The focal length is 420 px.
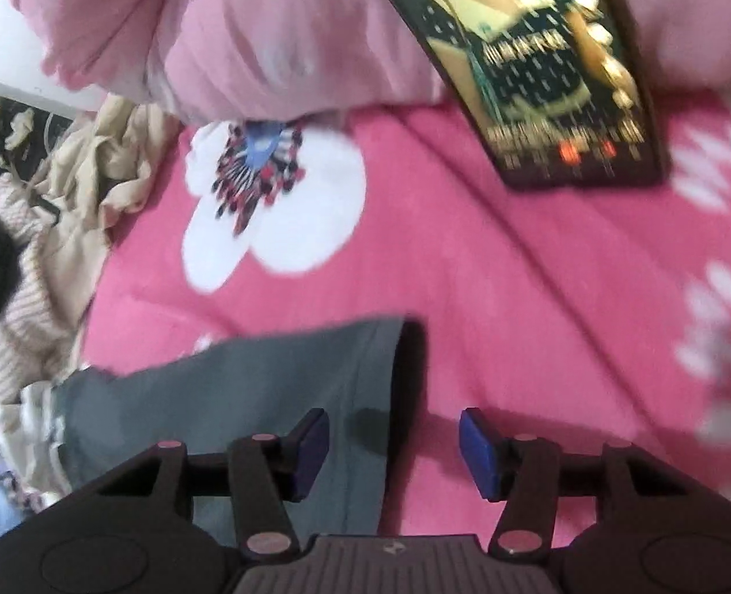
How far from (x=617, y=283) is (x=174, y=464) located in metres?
0.143

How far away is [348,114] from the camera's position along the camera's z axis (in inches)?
9.10

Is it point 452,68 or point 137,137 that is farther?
point 137,137

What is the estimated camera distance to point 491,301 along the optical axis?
0.161 metres

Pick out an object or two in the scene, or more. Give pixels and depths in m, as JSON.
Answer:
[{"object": "garment", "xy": [238, 382], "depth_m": 0.239}, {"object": "phone", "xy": [543, 65], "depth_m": 0.120}]

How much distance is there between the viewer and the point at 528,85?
0.424 ft

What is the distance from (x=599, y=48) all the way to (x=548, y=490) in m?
0.125

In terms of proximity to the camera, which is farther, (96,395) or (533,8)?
(96,395)

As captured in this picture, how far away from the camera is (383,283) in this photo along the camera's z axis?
19.9 cm

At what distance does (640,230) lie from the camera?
131 mm

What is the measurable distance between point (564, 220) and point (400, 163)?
0.280ft

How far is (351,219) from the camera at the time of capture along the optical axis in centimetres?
22.0

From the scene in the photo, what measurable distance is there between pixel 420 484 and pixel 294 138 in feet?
0.692

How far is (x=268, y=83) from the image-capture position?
0.182m

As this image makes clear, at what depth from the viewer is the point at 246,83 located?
0.186 meters

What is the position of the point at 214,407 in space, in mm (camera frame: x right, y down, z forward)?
(-95, 67, 249)

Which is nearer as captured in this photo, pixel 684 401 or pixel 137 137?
pixel 684 401

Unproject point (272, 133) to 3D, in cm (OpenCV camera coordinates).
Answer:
(-6.7, -11.6, 28.4)
